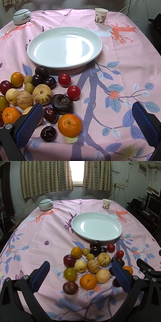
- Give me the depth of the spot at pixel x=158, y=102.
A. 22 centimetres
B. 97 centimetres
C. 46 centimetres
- A
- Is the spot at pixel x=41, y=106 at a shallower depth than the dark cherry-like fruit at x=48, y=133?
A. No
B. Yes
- B
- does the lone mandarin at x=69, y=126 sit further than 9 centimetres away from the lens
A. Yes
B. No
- A
